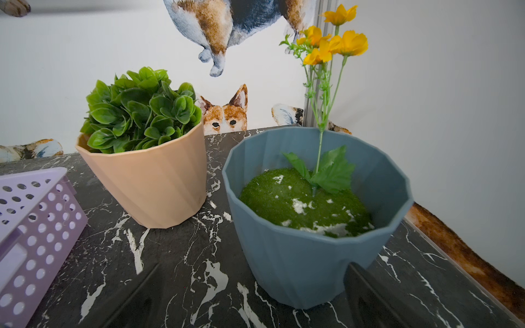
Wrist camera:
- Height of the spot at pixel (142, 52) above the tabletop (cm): 18.4
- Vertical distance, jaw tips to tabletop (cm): 11.0
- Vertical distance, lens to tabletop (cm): 20.5
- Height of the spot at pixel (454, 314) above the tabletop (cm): 0.0
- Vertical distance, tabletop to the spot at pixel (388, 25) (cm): 20.9
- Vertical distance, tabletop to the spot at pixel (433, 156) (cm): 6.0
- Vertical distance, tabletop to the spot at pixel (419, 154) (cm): 5.3
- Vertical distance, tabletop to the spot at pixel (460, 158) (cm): 7.3
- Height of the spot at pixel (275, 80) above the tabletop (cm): 10.8
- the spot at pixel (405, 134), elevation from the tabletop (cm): 7.0
